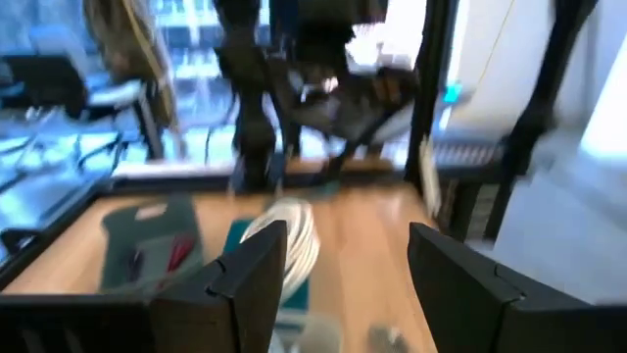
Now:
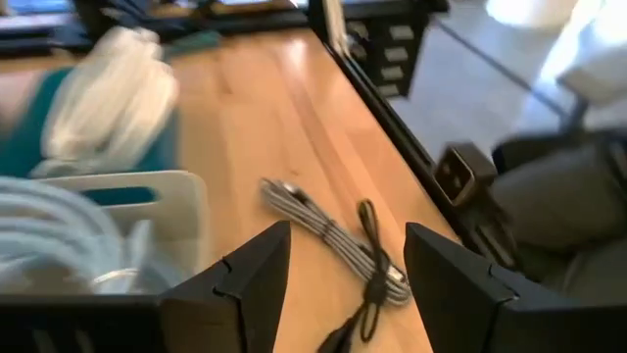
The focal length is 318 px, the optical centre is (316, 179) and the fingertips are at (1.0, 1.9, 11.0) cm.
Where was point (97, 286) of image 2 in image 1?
out of view
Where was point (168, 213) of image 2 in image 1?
[310, 347]
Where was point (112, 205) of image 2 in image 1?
[280, 334]
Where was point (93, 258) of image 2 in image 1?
out of view
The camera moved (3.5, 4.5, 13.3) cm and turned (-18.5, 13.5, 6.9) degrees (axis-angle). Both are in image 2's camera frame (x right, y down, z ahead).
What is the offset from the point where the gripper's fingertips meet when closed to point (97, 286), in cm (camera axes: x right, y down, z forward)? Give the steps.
Match in image 1: out of view, so can't triangulate
Depth by eye ~ 18.2 cm
Right of the camera ~ -12.7 cm
Down from the camera ~ 6.2 cm
Offset = (right, down, depth) - fingertips = (-12.7, 6.2, 18.2) - (1.0, 1.9, 11.0) = (-13.7, 4.3, 7.2) cm
Would closing now pinch that exact spot? no
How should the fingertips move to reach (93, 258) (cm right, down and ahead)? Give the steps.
Match in image 1: out of view, so can't triangulate
Depth by eye ~ 19.3 cm
Right of the camera ~ -13.7 cm
Down from the camera ~ 4.8 cm
Offset = (right, down, depth) - fingertips = (-13.7, 4.8, 19.3) - (1.0, 1.9, 11.0) = (-14.7, 2.9, 8.3) cm
Would closing now pinch that exact spot? no
